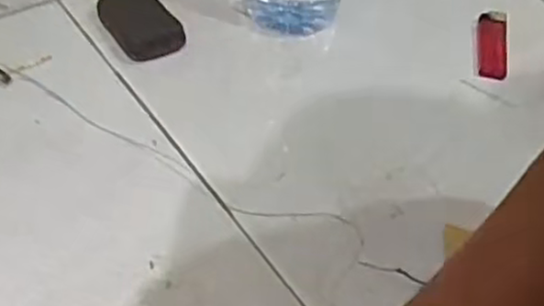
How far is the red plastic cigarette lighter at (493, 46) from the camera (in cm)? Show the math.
Endpoints: (491, 11), (491, 79)
True span ≈ 6.0 cm
Span in pixels = 79 - 11 = 68 px
Focal length ≈ 720 px
Distance from the camera = focal length × true span / span in pixels = 720 × 6.0 / 68 = 63.5 cm
